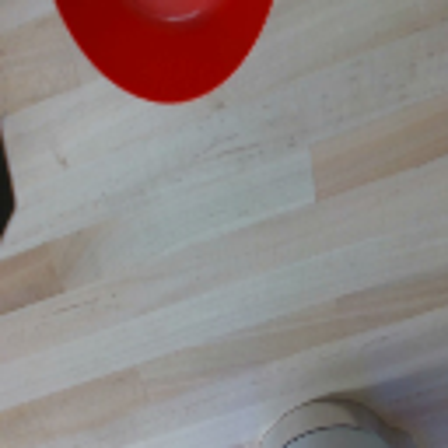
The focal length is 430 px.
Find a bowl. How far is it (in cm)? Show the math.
Position in the image: (166, 43)
Opposite edges: (82, 50), (250, 50)
Apparent size = 250 - 82 = 168 px
Physical size ≈ 8.7 cm
Depth = focal length × physical size / apparent size = 430 × 8.7 / 168 = 22.3 cm
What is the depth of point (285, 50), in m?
0.260
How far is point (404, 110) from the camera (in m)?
0.277
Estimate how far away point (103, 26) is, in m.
0.233
